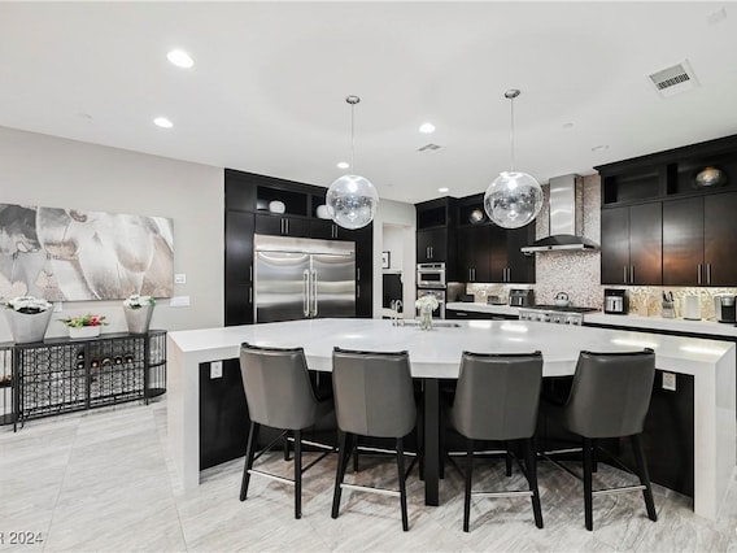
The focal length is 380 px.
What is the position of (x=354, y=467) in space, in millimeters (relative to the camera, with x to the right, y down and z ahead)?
(-94, 1380, 2718)

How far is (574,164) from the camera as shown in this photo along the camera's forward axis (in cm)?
468

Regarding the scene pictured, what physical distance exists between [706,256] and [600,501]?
126 inches

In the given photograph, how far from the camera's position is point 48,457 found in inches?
117

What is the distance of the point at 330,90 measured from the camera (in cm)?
291

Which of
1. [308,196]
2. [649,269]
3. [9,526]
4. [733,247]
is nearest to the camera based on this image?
[9,526]

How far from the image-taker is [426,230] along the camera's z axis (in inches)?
286

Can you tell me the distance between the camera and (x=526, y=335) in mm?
2926

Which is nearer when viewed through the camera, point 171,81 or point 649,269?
point 171,81

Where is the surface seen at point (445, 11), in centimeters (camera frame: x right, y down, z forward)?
(42, -143, 201)

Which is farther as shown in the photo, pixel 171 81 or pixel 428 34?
pixel 171 81

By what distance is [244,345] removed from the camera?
2280mm

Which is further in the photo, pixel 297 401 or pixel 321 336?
pixel 321 336

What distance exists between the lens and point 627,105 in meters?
3.03

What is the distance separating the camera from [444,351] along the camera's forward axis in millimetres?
2368

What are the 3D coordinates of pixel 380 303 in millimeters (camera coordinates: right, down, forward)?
(239, 493, 6969)

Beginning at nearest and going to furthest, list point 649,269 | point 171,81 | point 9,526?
point 9,526 → point 171,81 → point 649,269

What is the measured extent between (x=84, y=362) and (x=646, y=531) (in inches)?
189

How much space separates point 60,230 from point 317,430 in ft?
11.3

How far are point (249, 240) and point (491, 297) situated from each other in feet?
13.3

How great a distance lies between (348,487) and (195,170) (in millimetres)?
4331

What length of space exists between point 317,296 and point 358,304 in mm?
868

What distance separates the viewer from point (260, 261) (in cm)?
551
